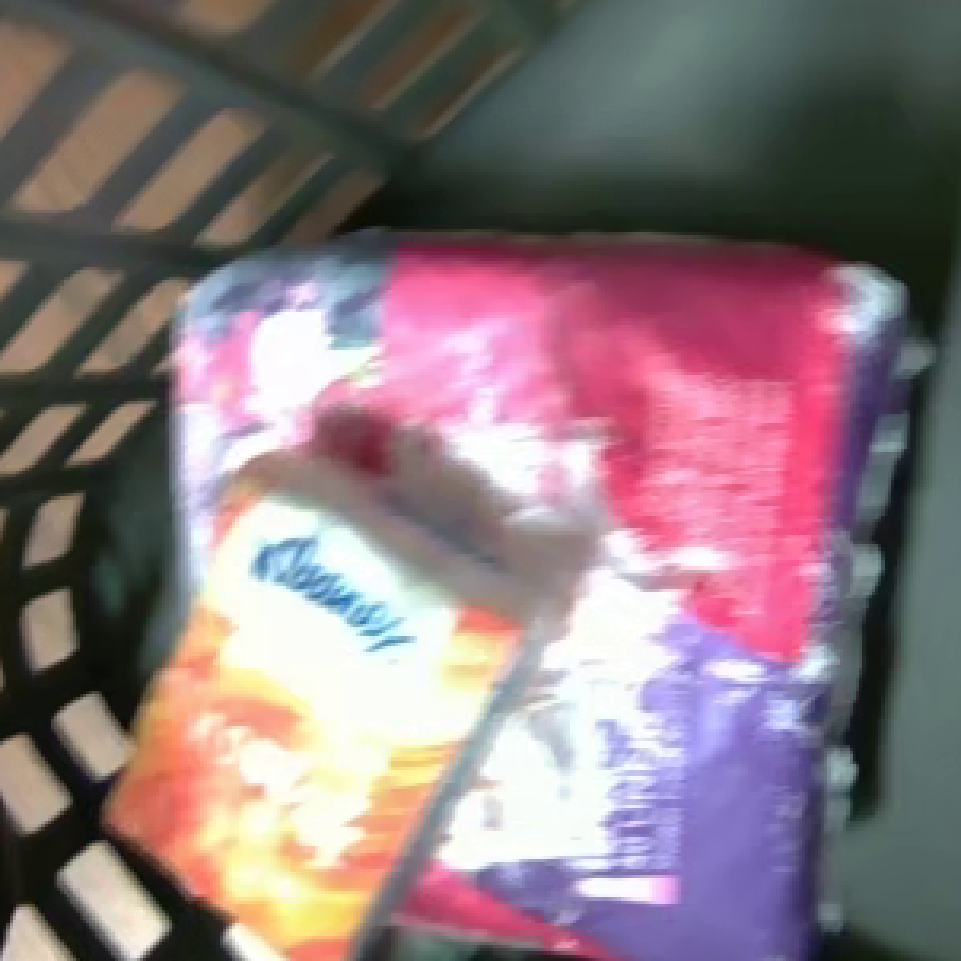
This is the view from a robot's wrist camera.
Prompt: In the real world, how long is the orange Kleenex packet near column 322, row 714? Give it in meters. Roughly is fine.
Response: roughly 0.07 meters

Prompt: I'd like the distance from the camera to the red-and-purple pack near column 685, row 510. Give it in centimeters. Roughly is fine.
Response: roughly 17 centimeters

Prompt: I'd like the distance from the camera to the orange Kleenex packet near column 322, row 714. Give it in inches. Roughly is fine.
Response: roughly 6 inches

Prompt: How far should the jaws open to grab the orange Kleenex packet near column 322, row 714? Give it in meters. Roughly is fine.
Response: roughly 0.05 meters

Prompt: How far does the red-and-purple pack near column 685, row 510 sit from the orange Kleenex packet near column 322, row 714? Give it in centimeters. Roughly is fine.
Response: roughly 7 centimeters

